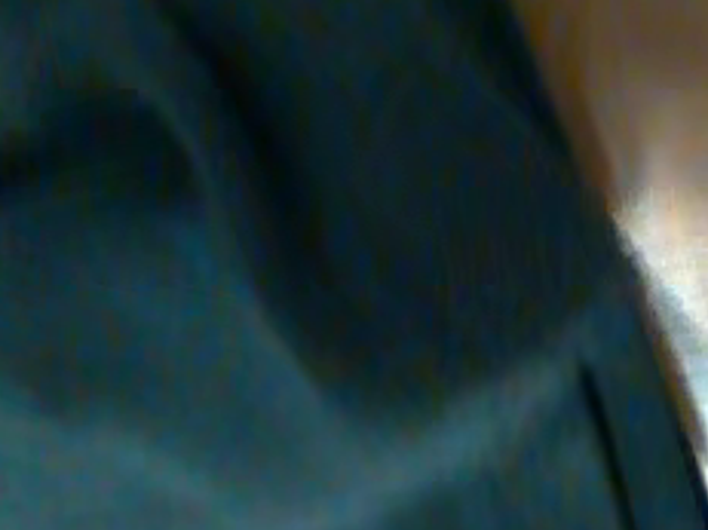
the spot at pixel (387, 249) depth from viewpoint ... 4.7 in
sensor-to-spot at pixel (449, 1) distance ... 4.3 in
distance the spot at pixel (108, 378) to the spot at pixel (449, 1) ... 2.5 in
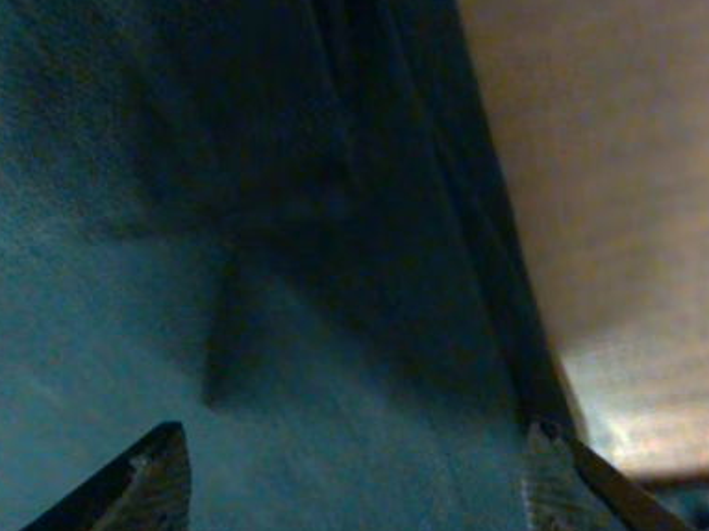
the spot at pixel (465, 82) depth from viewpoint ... 3.5 in
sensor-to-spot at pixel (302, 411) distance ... 4.4 in
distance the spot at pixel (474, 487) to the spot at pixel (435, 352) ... 1.2 in
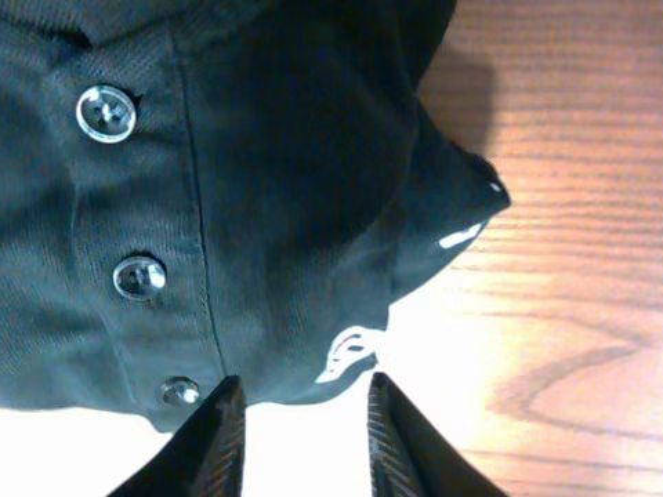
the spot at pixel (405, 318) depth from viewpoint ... 7.1 in
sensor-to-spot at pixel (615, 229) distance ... 6.5 in
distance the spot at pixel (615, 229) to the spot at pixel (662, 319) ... 1.9 in
